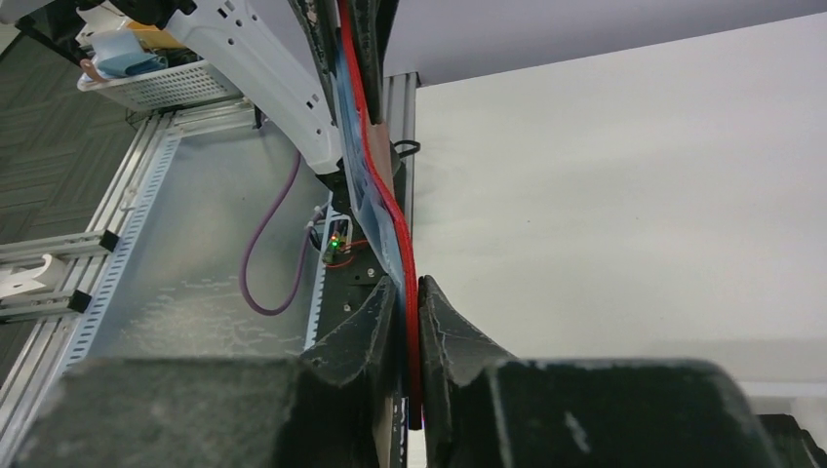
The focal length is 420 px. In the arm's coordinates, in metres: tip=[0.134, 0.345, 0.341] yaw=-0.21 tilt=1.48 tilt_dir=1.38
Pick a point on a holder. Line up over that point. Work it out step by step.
Holder: pixel (385, 209)
Going straight down, the gripper lands at: (484, 433)
Error right in the image ≈ -0.001 m
Error up in the image ≈ 0.012 m
Image right, in the arm's axes = (cos(yaw), sin(yaw)) = (cos(-0.21), sin(-0.21)) = (0.978, -0.208)
Image up, in the arm's axes = (-sin(yaw), cos(yaw)) = (0.208, 0.978)
Move = error right × image right + error up × image up = -0.001 × (0.978, -0.208) + 0.012 × (0.208, 0.978) = (0.002, 0.012) m
Target = tip + move = (0.134, 0.345) + (0.002, 0.012) = (0.136, 0.357) m
Length of the move = √(0.002² + 0.012²) = 0.012 m
Lined up already (within 0.02 m)? 0.012 < 0.02, so yes
